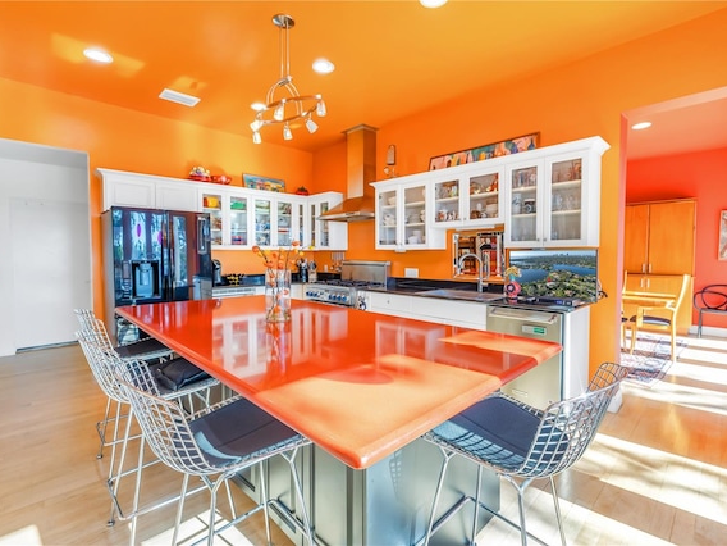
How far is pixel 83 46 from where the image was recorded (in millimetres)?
3025

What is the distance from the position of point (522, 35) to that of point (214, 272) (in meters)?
4.12

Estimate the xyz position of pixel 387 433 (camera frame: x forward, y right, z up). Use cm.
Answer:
(78, 5, -34)

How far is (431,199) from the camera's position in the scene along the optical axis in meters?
3.87

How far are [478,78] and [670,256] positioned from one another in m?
4.63

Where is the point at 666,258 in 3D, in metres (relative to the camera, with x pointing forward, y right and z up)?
(5.67, 4.80, 0.23)

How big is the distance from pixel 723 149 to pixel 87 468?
26.6 ft

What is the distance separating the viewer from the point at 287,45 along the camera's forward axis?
290cm

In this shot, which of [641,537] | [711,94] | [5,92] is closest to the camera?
[641,537]

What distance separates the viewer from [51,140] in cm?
391

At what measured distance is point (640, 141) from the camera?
16.4ft

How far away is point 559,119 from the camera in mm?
3214

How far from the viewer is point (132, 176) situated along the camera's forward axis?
4.09 metres

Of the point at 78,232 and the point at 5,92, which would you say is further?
the point at 78,232

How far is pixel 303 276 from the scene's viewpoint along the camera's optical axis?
5.56 m

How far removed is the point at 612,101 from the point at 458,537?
10.8 feet

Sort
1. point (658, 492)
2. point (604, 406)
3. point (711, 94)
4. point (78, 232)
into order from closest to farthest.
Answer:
point (604, 406), point (658, 492), point (711, 94), point (78, 232)

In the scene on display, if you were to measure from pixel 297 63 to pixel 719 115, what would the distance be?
4687mm

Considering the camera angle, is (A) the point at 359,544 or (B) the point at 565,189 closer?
(A) the point at 359,544

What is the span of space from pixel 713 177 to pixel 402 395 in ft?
22.9

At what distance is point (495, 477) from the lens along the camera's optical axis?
176 cm

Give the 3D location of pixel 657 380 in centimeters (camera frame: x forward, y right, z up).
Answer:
(364, 299, -109)

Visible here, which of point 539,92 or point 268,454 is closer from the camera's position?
point 268,454
